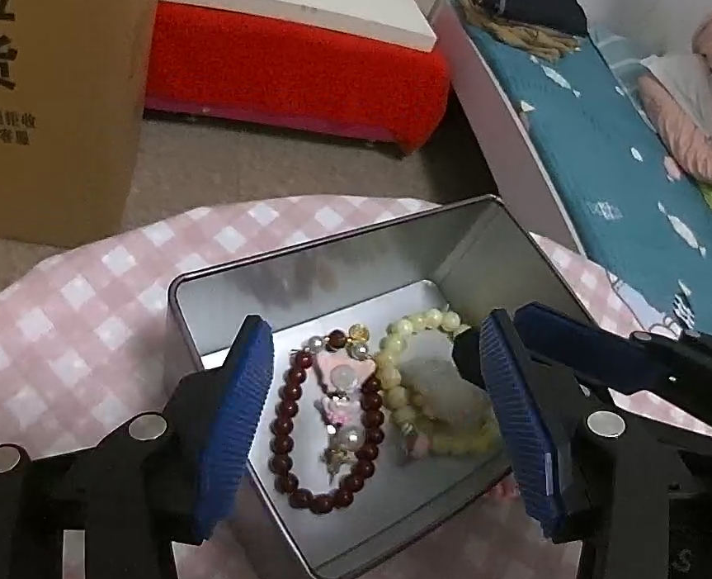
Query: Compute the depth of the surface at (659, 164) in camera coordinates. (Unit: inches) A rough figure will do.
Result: 45 inches
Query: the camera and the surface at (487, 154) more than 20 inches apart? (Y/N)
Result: Y
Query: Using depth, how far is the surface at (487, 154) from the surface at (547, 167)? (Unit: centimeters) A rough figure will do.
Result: 21 centimeters
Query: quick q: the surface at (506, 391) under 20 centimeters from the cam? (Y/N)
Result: Y
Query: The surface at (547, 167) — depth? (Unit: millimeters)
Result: 950 millimeters
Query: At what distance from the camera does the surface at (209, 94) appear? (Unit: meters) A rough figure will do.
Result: 1.11 meters
